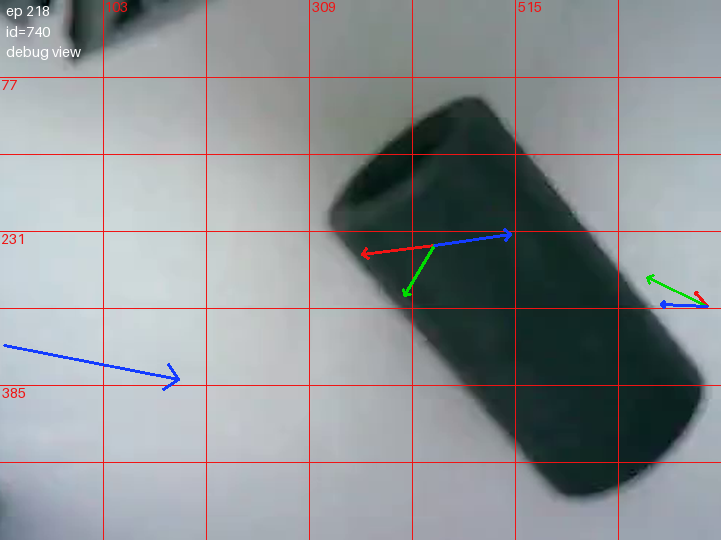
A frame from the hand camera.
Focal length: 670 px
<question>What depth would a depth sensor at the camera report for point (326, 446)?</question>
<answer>77 millimetres</answer>
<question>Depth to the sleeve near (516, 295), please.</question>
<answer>64 millimetres</answer>
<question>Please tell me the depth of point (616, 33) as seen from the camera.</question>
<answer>72 millimetres</answer>
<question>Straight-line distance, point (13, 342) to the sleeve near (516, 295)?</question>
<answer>51 millimetres</answer>
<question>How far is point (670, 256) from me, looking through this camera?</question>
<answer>80 millimetres</answer>
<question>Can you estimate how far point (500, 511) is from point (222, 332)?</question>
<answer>40 millimetres</answer>
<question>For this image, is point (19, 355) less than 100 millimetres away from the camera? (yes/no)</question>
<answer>yes</answer>
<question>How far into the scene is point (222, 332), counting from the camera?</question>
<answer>71 millimetres</answer>
